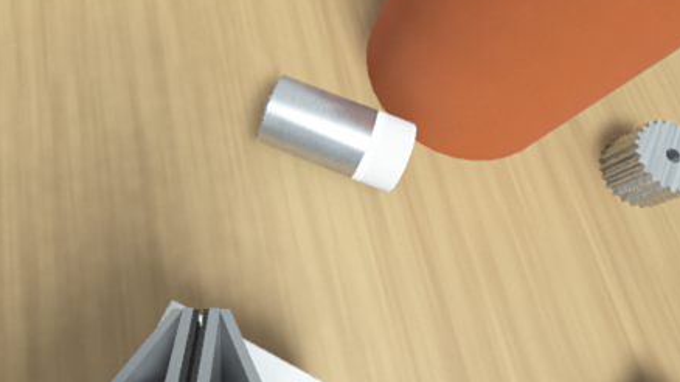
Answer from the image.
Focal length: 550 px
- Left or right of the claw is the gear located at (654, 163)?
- right
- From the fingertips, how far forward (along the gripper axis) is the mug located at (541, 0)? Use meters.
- about 0.065 meters
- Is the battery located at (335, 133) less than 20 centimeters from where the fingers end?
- yes
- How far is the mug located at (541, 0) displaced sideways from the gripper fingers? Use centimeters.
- right 7.4 centimeters
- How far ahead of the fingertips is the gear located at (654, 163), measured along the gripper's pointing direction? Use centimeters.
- about 11.2 centimeters
